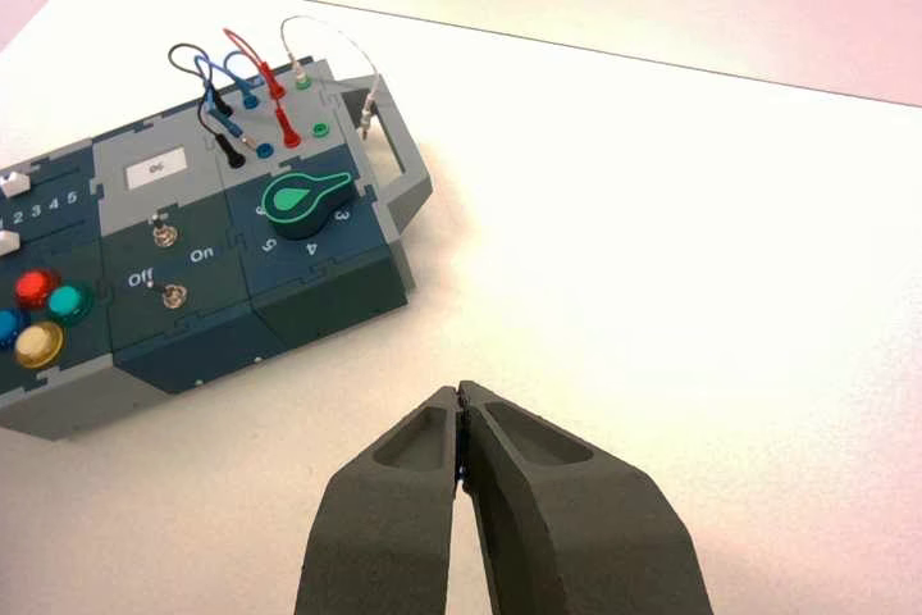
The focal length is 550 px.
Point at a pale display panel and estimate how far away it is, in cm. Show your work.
Pixel: (155, 168)
Edge pixels: (126, 180), (186, 157)
Size in the image = √((186 - 126)² + (180 - 157)²) = 64 px
Actual size ≈ 5.0 cm
Depth = focal length × actual size / size in the image = 550 × 5.0 / 64 = 43.0 cm
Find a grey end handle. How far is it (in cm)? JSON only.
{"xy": [404, 159], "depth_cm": 39.5}
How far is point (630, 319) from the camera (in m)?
0.40
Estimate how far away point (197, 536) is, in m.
0.38
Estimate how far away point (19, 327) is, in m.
0.37
